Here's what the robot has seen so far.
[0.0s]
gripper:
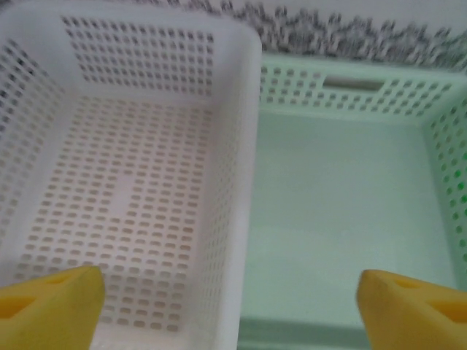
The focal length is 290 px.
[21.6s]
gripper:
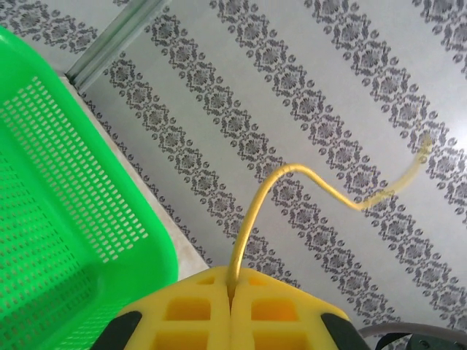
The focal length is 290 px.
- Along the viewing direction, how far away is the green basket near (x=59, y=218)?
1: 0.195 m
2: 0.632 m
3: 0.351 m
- 3
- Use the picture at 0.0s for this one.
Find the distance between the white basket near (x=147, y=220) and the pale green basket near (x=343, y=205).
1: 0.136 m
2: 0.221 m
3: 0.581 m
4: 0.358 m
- 2
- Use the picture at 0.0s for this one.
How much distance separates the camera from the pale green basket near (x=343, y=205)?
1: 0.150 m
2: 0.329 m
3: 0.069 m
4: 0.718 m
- 2
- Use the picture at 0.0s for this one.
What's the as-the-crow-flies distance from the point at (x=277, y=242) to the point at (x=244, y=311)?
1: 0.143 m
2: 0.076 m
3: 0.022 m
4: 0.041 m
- 2
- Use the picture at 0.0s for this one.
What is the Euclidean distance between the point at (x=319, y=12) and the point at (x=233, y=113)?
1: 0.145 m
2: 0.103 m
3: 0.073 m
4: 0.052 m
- 1
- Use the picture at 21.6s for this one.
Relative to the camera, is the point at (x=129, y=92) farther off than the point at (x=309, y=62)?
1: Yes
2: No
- 1
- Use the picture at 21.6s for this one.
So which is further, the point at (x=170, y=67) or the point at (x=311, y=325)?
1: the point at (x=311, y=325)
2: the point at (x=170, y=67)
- 2
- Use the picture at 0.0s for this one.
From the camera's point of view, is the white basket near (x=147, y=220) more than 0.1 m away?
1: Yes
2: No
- 1
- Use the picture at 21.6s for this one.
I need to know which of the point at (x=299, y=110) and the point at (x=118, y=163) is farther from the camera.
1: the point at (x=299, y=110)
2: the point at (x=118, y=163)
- 1
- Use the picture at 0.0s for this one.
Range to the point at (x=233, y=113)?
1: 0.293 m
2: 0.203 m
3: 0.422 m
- 1
